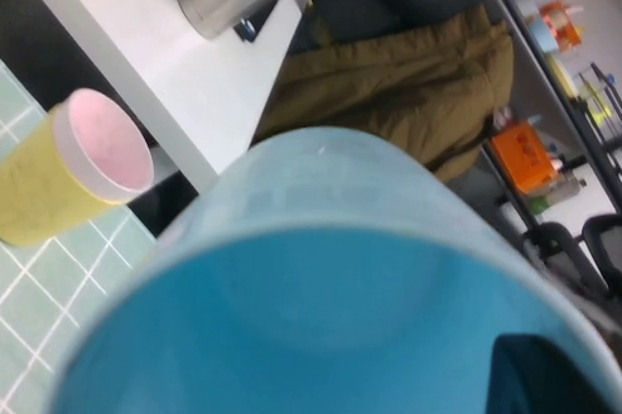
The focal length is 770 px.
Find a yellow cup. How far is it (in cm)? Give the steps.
Pixel: (82, 163)
Edge pixels: (29, 136), (95, 217)
Apparent size = sqrt((95 - 29)**2 + (217 - 136)**2) = 104 px
Real size ~ 6.4 cm
Depth = focal length * real size / apparent size = 770 * 6.4 / 104 = 47.4 cm
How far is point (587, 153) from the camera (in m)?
3.012
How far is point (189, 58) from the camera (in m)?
0.969
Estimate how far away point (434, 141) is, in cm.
171.8
